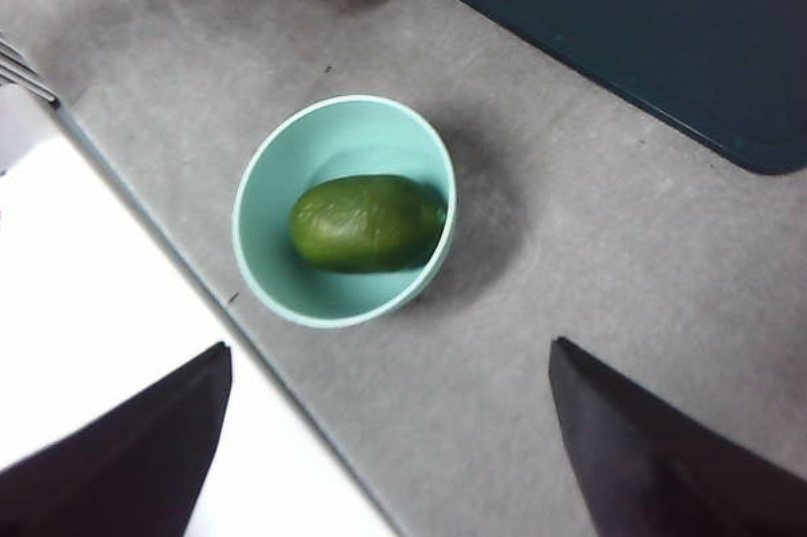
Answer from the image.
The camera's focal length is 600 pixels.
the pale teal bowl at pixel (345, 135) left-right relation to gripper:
Left
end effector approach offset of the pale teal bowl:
22.7 cm
